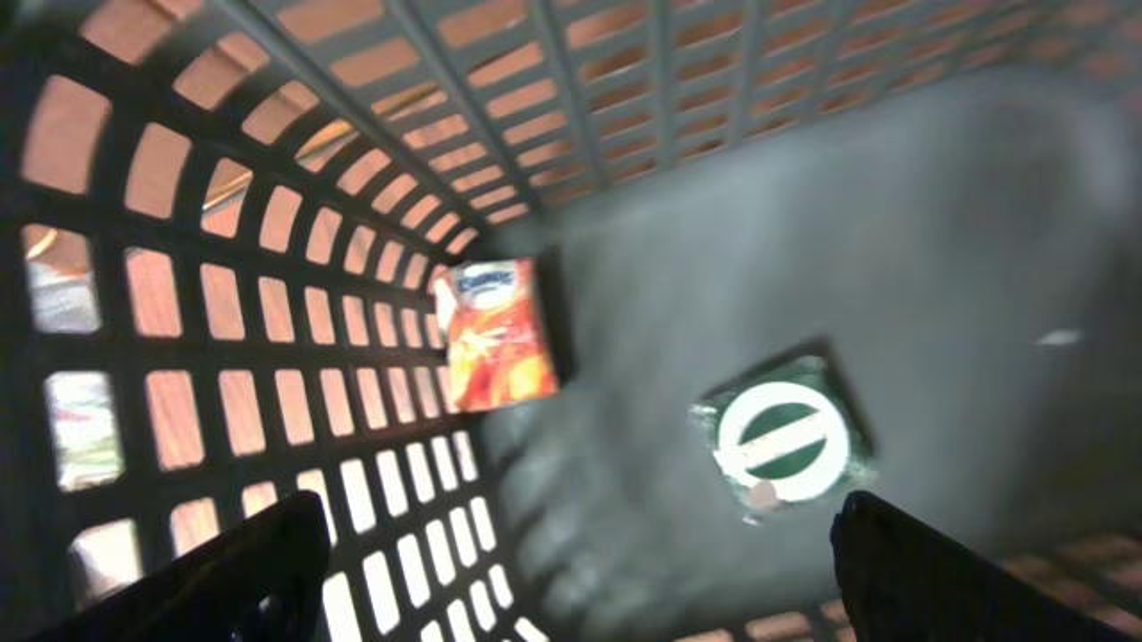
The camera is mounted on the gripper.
**The gripper's maximum opening is 23 mm. Is the red-orange pack narrow enough to go between the fingers? Reply YES or NO.**
NO

**In the photo, is the red-orange pack right or left of the white circle?**
left

